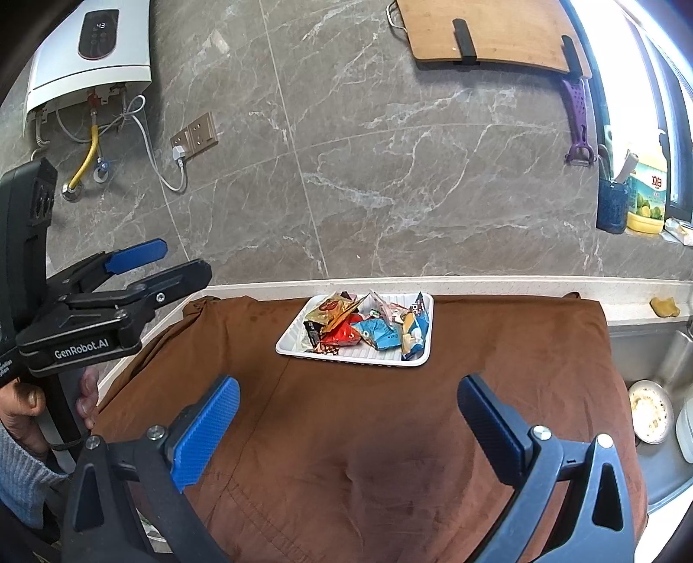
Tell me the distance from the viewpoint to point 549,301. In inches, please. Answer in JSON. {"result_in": 17.2}
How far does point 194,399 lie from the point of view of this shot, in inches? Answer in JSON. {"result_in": 16.7}
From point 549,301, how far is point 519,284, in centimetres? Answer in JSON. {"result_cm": 8.0}
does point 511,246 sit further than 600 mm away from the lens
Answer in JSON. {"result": false}
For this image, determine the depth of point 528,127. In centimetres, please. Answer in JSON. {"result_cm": 30.5}
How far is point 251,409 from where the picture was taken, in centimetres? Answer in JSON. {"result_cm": 39.3}
